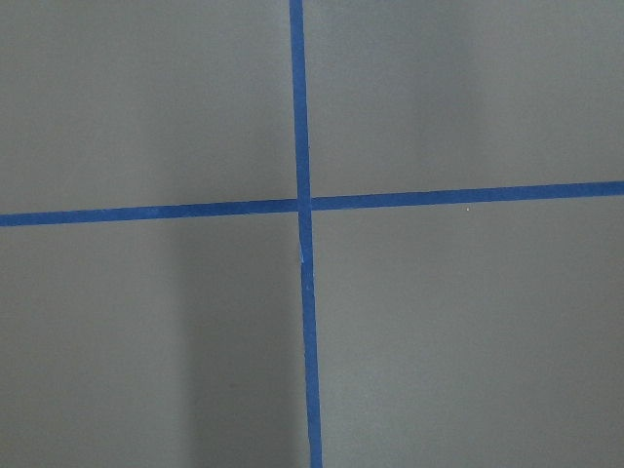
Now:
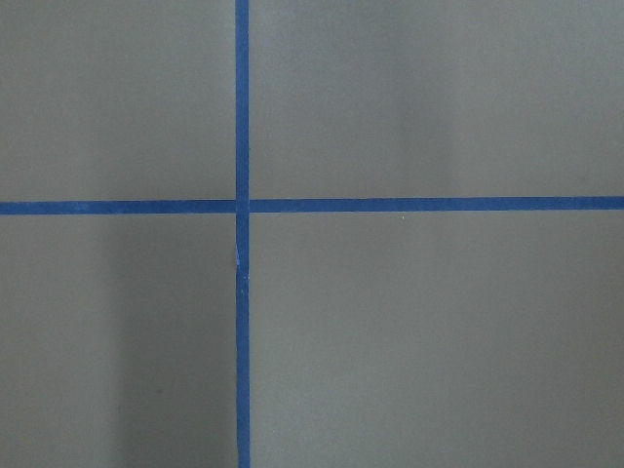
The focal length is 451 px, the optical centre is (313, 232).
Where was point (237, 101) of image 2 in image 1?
[295, 101]
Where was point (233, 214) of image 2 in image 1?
[296, 213]
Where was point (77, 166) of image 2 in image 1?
[146, 173]
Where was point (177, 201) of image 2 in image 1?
[242, 202]
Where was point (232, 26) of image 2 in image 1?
[287, 27]
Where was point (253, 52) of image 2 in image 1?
[308, 51]
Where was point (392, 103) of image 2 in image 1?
[452, 93]
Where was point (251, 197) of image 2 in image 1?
[312, 195]
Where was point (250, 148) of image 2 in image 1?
[309, 147]
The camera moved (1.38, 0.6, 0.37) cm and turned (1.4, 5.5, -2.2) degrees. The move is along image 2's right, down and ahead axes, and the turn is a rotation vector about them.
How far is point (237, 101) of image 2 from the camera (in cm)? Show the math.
Match in image 1: (295, 101)
Lens distortion: small
Corrected for the turn = (295, 101) rotated by (-1.4, -5.5, 2.2) degrees = (256, 110)
Shift in x = 256 - 237 = 19 px
Pixels from centre = 256 - 313 = -57 px
Depth = (focal length * move right - pixels from centre * move ahead) / shift = (451 * 1.38 - (-57) * 0.37) / 19 = (622.38 - (-21.09)) / 19 = 643.47 / 19 = 33.9 cm
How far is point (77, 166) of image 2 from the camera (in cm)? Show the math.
Match in image 1: (146, 173)
Lens distortion: small
Corrected for the turn = (146, 173) rotated by (-1.4, -5.5, 2.2) degrees = (98, 175)
Shift in x = 98 - 77 = 21 px
Pixels from centre = 98 - 313 = -215 px
Depth = (focal length * move right - pixels from centre * move ahead) / shift = (451 * 1.38 - (-215) * 0.37) / 21 = (622.38 - (-79.55)) / 21 = 701.93 / 21 = 33.4 cm
